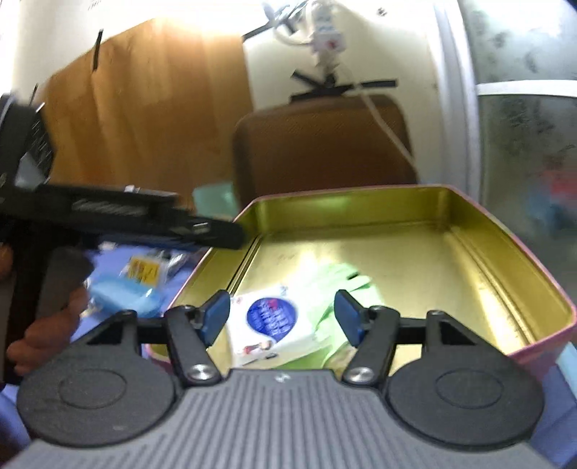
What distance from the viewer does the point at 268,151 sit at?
0.52m

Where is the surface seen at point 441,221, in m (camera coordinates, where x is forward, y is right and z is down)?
(0.348, 0.239, -0.015)

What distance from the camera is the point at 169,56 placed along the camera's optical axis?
1.564 feet

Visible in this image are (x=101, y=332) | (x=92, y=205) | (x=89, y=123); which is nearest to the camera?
(x=101, y=332)

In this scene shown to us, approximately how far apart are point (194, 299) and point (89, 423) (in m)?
0.19

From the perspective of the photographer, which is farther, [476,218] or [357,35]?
[357,35]

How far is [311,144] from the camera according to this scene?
1.647ft

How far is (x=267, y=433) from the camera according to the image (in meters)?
0.04

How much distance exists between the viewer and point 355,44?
17.45 inches

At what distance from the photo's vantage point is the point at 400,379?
0.05 metres

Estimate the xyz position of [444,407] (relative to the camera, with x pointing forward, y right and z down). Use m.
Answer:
(0.040, 0.035, 0.037)

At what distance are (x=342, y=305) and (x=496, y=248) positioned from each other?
0.728 ft

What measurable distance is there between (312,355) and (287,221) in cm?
26.1

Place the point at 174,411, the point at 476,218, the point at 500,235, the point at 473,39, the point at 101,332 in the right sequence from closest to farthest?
the point at 174,411
the point at 101,332
the point at 500,235
the point at 476,218
the point at 473,39

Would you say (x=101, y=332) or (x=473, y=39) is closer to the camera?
(x=101, y=332)

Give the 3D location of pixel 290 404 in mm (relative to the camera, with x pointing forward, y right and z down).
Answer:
(48, 2, 36)

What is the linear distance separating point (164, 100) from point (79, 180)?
1.201 feet

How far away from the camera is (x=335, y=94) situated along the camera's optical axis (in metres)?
0.48

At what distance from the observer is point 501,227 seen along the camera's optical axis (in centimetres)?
20.1

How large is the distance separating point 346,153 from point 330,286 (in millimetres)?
330

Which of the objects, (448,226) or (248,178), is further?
(248,178)

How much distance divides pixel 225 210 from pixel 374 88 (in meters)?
0.39

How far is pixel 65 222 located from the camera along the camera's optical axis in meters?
0.10
